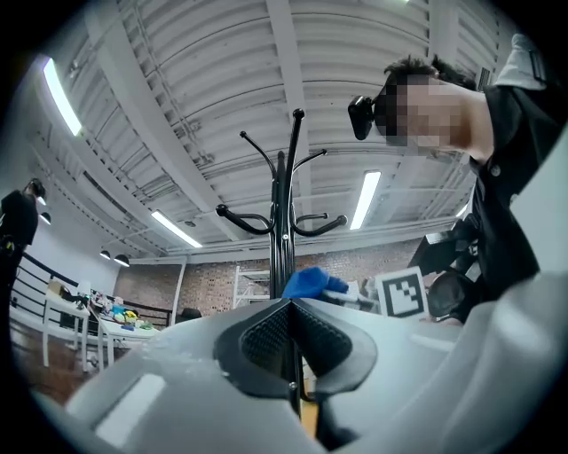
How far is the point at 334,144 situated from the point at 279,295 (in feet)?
6.39

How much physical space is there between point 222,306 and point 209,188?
2.54 metres

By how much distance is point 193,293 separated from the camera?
2818 mm

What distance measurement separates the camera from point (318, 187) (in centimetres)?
219.3

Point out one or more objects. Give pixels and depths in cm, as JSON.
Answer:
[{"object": "cloth", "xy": [311, 282], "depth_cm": 20.5}, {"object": "pole", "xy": [285, 212], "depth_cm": 27.2}]

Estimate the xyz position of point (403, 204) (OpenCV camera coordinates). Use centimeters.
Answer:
(262.8, -61.3, 253.4)

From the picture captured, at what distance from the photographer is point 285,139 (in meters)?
1.50

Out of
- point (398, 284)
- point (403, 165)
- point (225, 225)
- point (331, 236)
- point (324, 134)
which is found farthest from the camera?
point (331, 236)

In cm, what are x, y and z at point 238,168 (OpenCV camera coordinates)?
(-77.3, -93.1, 179.9)

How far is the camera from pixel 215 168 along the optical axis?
5.755ft

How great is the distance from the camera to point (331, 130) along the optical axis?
1.41 m

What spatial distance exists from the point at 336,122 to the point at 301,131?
54.2 centimetres

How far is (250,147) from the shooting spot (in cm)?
156.0

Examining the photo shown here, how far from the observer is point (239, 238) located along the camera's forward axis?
2886 mm

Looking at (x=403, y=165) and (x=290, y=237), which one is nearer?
(x=290, y=237)

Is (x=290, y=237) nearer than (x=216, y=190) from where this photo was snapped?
Yes

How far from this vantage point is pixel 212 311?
2.57 m

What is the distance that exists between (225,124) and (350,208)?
102.90 inches
